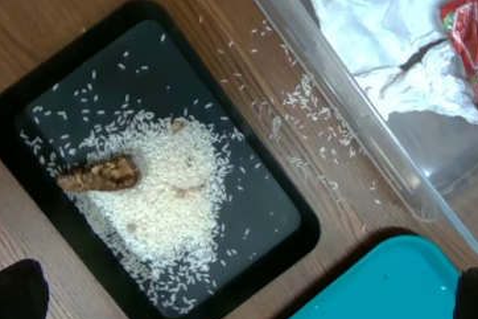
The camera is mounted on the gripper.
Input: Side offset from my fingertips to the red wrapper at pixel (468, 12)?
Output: The side offset from the fingertips to the red wrapper works out to 0.190 m right.
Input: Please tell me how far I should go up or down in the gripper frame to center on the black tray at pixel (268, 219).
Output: For the arm to point straight at the black tray at pixel (268, 219), its up/down shift in the tool frame is 0.185 m down.
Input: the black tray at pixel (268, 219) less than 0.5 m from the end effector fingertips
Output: Yes.
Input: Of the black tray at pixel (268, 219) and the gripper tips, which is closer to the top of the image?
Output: The black tray at pixel (268, 219) is nearer the top of the image than the gripper tips.
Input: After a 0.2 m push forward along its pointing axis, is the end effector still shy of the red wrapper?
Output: Yes.
